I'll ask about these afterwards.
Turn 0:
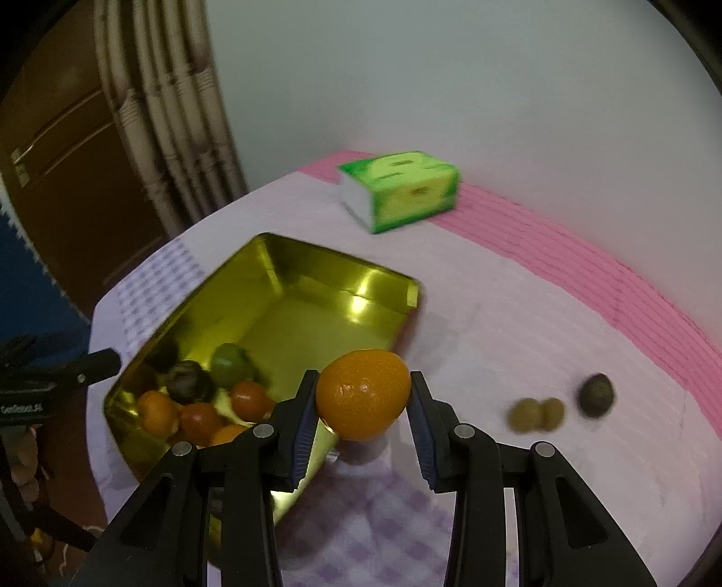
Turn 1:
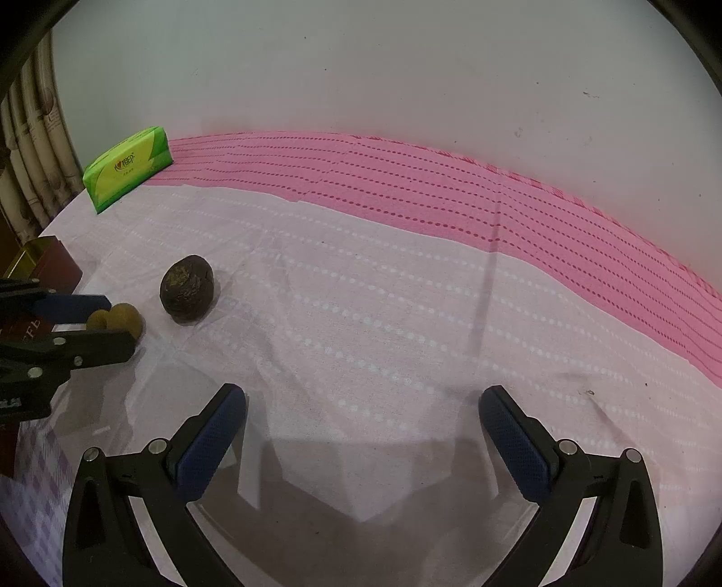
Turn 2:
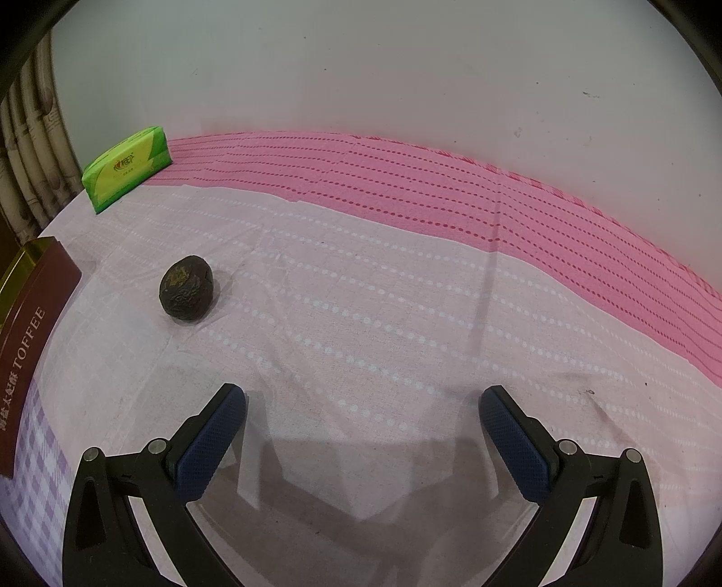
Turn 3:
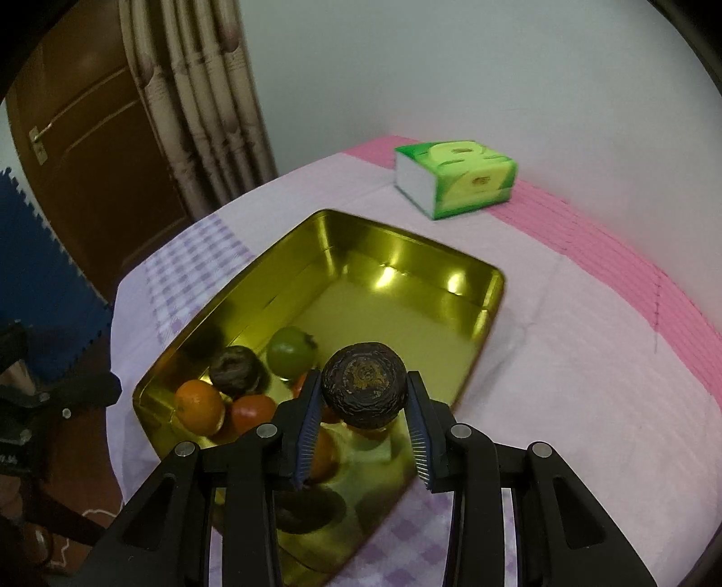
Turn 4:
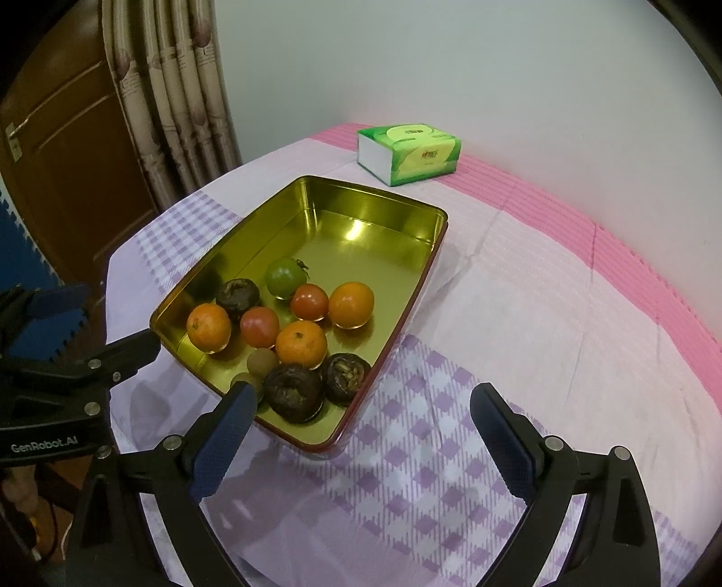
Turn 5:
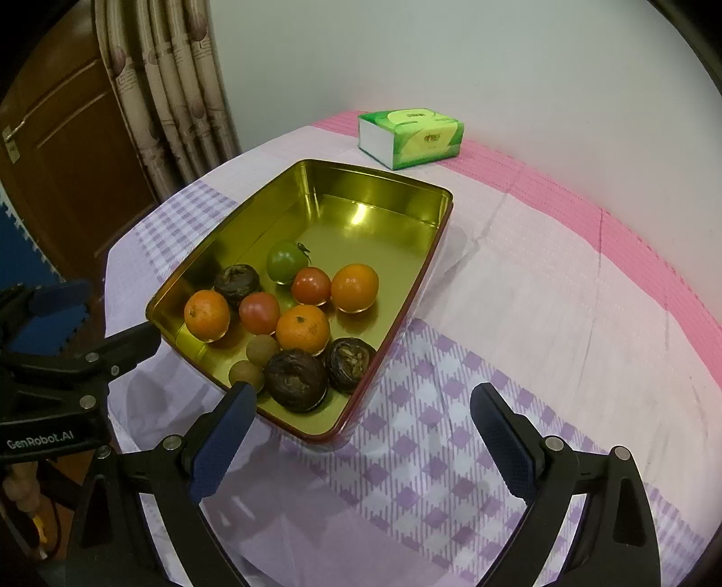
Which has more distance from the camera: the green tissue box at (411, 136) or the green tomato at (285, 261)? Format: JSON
{"value": "green tissue box"}
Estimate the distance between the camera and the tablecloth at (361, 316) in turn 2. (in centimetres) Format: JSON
{"value_cm": 13.5}
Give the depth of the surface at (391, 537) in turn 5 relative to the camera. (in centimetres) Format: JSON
{"value_cm": 12.7}
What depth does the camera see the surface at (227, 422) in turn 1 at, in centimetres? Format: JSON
{"value_cm": 9.0}
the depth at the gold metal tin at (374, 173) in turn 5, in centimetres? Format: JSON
{"value_cm": 25.8}
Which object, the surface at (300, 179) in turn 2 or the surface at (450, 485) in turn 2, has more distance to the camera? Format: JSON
{"value": "surface at (300, 179) in turn 2"}
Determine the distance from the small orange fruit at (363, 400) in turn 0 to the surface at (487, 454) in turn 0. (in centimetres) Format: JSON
{"value_cm": 4.6}
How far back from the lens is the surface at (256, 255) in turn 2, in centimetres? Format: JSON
{"value_cm": 16.2}
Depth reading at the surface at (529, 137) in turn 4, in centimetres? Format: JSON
{"value_cm": 34.2}
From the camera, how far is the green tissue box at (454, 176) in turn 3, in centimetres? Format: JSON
{"value_cm": 26.2}
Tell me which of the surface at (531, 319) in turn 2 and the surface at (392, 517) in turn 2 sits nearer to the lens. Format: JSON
{"value": "surface at (392, 517) in turn 2"}
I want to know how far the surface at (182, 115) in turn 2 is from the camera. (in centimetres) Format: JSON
{"value_cm": 31.9}
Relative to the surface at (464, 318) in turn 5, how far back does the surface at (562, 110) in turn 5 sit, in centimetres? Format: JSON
{"value_cm": 5.3}
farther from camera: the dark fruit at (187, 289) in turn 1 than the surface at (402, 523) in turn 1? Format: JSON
{"value": true}
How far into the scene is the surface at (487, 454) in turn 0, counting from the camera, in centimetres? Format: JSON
{"value_cm": 6.3}
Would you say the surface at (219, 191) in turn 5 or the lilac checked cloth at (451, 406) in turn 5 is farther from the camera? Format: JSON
{"value": "surface at (219, 191) in turn 5"}
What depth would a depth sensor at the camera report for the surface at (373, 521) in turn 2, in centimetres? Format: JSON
{"value_cm": 8.1}
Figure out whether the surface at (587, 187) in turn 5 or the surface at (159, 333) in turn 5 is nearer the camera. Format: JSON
{"value": "surface at (159, 333) in turn 5"}
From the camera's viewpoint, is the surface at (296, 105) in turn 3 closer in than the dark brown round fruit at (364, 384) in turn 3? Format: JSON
{"value": false}
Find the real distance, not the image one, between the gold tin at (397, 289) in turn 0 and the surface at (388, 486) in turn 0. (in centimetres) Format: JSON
{"value_cm": 14.6}
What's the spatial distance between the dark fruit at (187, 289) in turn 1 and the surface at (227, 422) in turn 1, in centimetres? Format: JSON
{"value_cm": 7.3}
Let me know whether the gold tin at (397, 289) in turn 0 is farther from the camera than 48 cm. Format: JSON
{"value": false}
